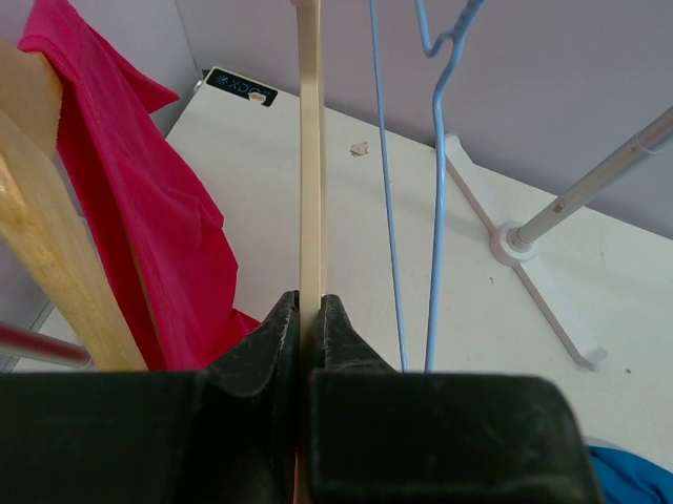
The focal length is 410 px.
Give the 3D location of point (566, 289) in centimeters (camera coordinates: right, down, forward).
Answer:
(32.7, 4.6, 56.3)

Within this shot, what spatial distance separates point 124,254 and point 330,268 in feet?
1.126

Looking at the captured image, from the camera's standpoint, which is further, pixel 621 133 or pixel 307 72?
pixel 621 133

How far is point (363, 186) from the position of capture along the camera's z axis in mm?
598

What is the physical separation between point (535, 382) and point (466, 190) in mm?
597

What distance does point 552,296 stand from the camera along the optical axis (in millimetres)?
539

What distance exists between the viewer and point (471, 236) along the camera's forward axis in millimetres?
581

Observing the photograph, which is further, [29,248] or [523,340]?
[523,340]

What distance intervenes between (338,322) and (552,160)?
0.583 meters

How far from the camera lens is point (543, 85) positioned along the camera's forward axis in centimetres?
48.4

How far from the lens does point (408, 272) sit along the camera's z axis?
55.7 centimetres

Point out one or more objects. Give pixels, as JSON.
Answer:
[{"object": "hanger", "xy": [309, 158]}]

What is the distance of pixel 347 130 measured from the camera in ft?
2.062

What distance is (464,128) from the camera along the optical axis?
0.589 metres

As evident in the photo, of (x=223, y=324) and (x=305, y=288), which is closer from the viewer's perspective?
(x=305, y=288)

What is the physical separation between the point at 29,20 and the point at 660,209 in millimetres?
725

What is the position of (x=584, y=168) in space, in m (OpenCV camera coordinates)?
(0.355, -0.122, 0.568)

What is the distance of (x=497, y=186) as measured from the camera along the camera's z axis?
61.1 centimetres
